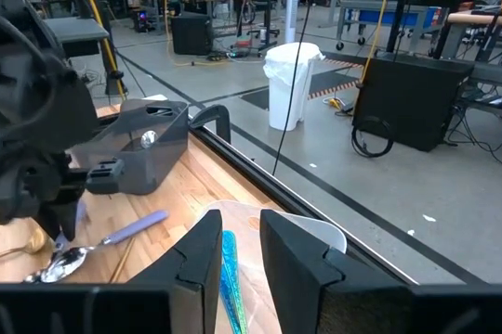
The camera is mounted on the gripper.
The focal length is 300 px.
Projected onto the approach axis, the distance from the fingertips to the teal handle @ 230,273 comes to 14.4 cm.
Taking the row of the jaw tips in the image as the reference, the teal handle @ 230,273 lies below it.
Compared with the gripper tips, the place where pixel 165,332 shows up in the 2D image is lower.
